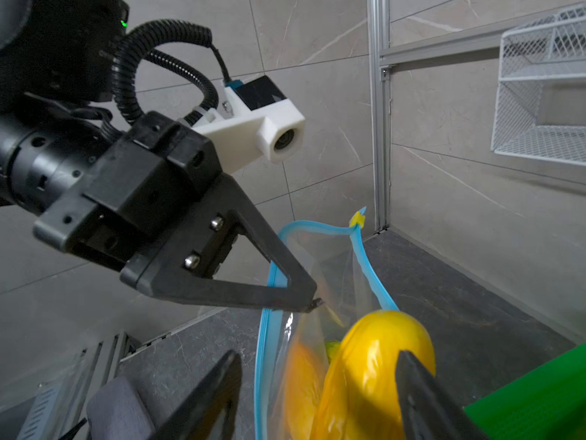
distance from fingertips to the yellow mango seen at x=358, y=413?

2.0 cm

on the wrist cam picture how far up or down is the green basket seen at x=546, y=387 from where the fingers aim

Down 18.1 cm

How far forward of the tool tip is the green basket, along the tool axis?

10.2 cm

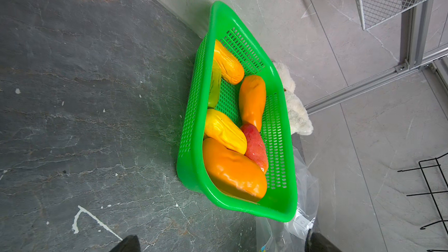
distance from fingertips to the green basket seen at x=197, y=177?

10.5 cm

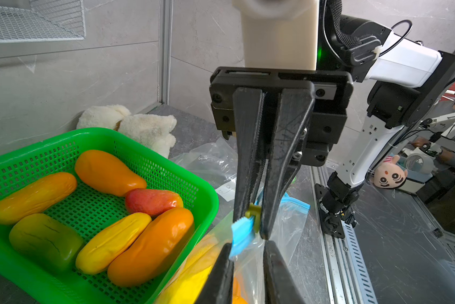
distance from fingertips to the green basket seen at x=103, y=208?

43.4 cm

